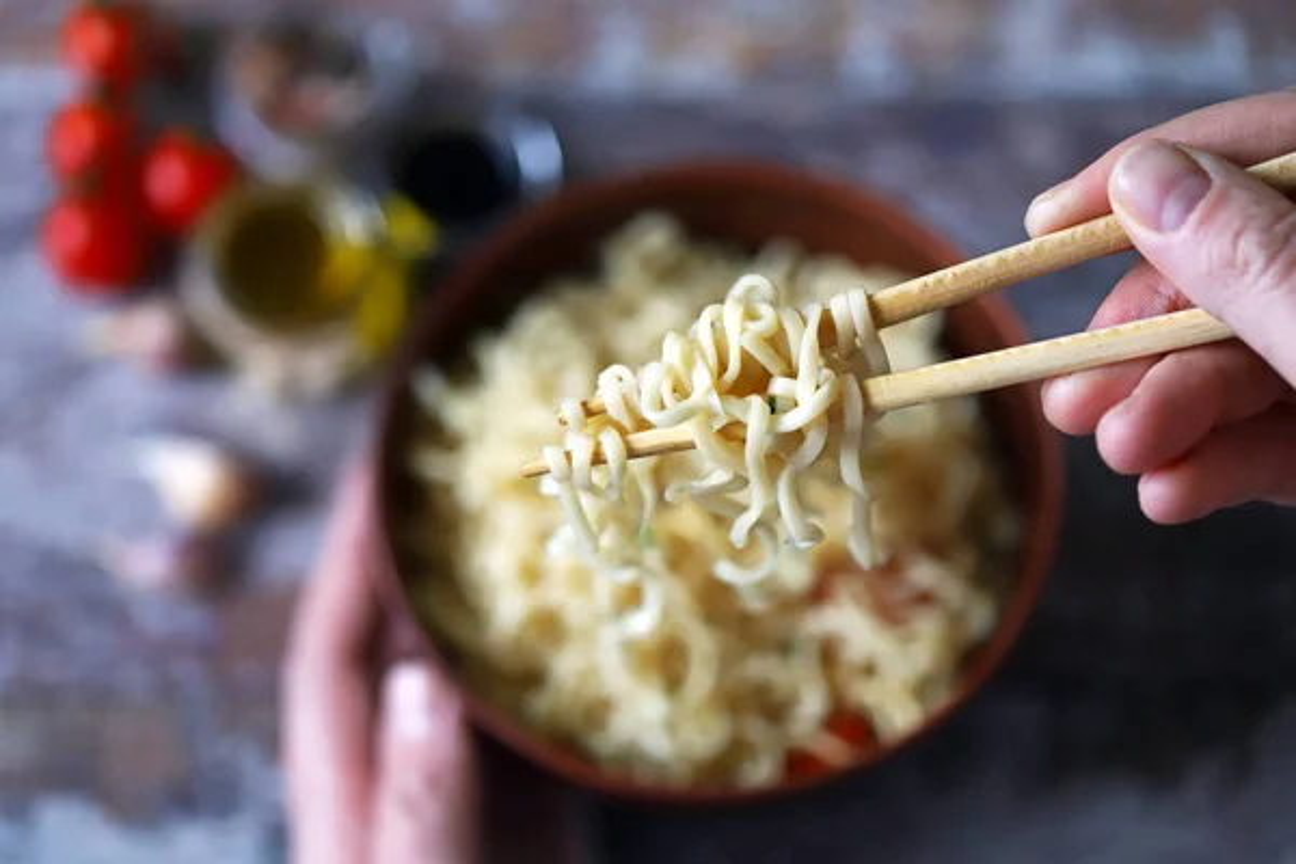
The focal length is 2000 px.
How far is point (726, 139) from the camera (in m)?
0.529
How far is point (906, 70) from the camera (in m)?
0.531
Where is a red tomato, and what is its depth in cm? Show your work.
Pixel: (96, 243)
Edge pixels: (46, 217), (145, 268)
Size in pixels = √((145 − 46)² + (268 − 217)²) = 111 px
Real size ≈ 2.9 cm
Depth = focal length × real size / size in pixels = 2000 × 2.9 / 111 = 52.3 cm
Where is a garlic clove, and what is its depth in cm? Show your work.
Pixel: (197, 480)
Edge pixels: (139, 448), (247, 510)
Size in pixels = √((247 − 139)² + (510 − 448)²) = 125 px
Real size ≈ 3.1 cm
Depth = focal length × real size / size in pixels = 2000 × 3.1 / 125 = 49.6 cm
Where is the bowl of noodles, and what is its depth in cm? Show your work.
Pixel: (698, 571)
Edge pixels: (394, 376), (1022, 616)
Size in pixels = √((1022 − 394)² + (616 − 376)²) = 672 px
Real size ≈ 14.7 cm
Depth = focal length × real size / size in pixels = 2000 × 14.7 / 672 = 43.8 cm
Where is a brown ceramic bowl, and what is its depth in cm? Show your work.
Pixel: (733, 221)
Edge pixels: (396, 363), (1037, 402)
Size in pixels = √((1037 − 396)² + (402 − 363)²) = 642 px
Real size ≈ 14.6 cm
Depth = focal length × real size / size in pixels = 2000 × 14.6 / 642 = 45.5 cm
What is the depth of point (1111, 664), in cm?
46.9
